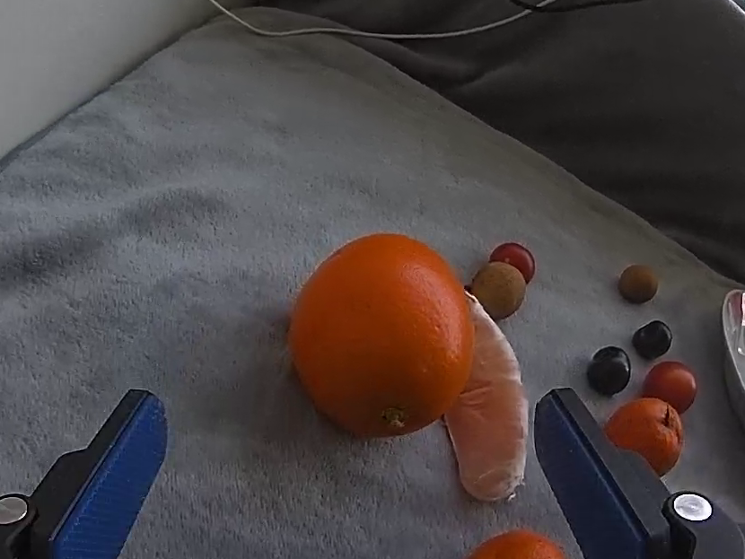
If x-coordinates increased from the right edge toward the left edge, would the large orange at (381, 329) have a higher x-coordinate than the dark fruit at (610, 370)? yes
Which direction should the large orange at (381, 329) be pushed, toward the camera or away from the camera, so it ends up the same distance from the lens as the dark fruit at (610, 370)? away from the camera
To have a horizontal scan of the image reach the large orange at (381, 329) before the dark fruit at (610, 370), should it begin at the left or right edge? left
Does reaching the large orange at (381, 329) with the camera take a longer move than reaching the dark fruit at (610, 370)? no
